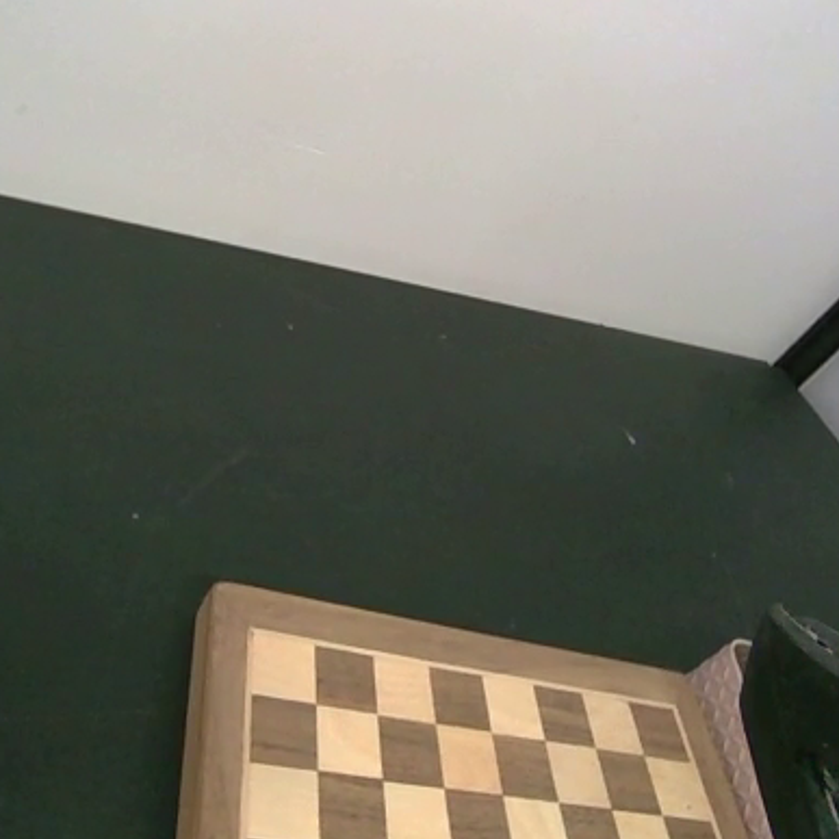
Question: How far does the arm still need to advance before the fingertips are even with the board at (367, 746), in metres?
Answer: about 0.195 metres

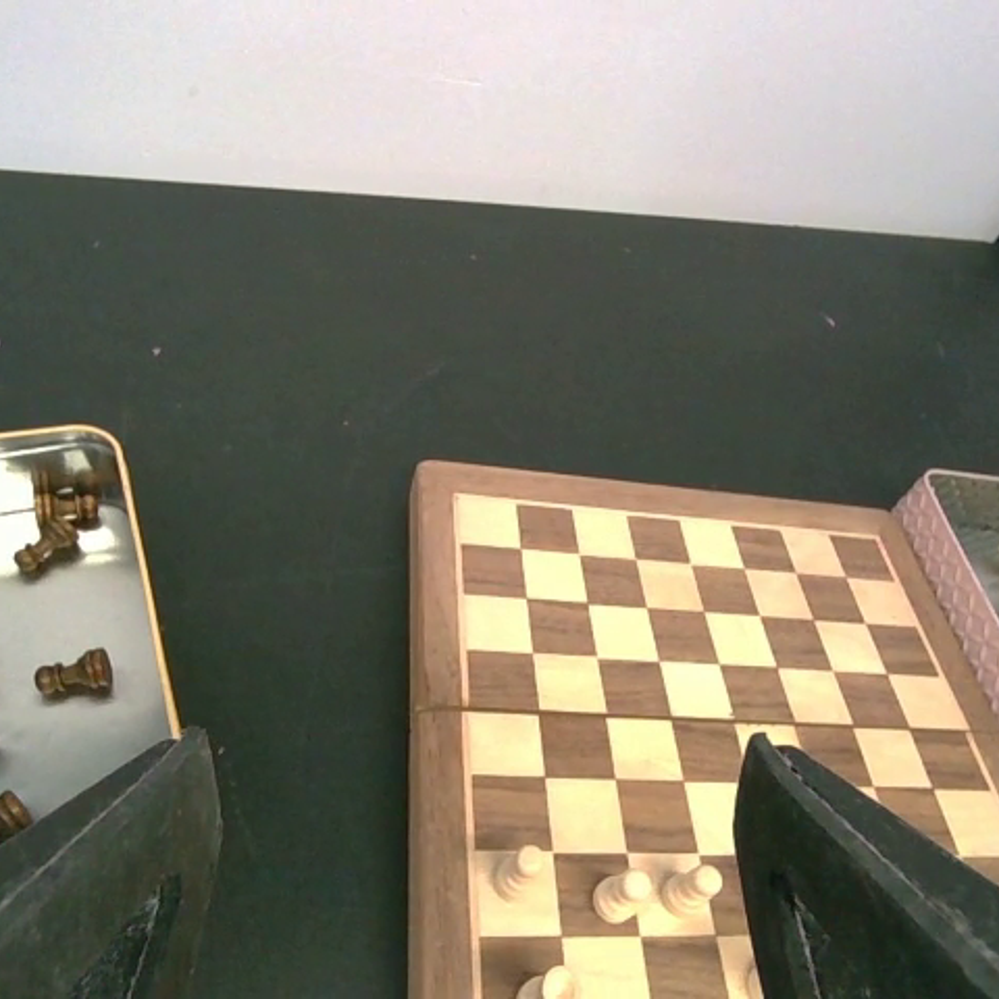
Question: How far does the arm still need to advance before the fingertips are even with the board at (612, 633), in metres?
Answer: about 0.251 metres

